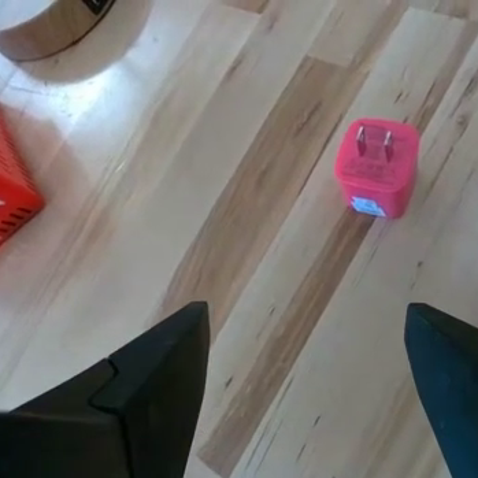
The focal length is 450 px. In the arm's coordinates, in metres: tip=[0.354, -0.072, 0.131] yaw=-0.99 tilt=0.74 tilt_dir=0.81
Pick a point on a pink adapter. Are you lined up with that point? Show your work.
Pink adapter: pixel (377, 169)
Spot straight below the gripper: (334, 375)
Offset right in the picture ≈ 0.027 m
Offset up in the picture ≈ 0.084 m
Picture right, in the arm's axes = (cos(yaw), sin(yaw)) = (cos(-0.99), sin(-0.99)) = (0.549, -0.836)
Picture up, in the arm's axes = (-sin(yaw), cos(yaw)) = (0.836, 0.549)
Move = offset right × picture right + offset up × picture up = 0.027 × (0.549, -0.836) + 0.084 × (0.836, 0.549) = (0.085, 0.024) m
New position = tip + move = (0.354, -0.072) + (0.085, 0.024) = (0.439, -0.048) m
Length of the move = √(0.085² + 0.024²) = 0.088 m
Lined up (within 0.02 m)? 0.088 ≥ 0.02, so no
